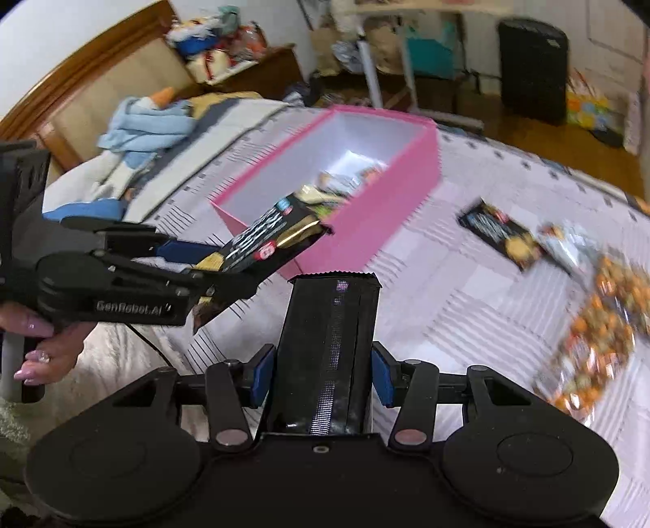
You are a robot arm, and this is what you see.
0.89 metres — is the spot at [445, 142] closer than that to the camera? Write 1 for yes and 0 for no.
1
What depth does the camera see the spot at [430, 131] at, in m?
about 0.350 metres
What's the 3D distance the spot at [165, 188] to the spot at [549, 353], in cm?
about 89.0 centimetres
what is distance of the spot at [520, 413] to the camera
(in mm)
about 57 millimetres
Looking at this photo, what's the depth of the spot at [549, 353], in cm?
about 24.3 centimetres
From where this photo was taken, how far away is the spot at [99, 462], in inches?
about 1.5 inches
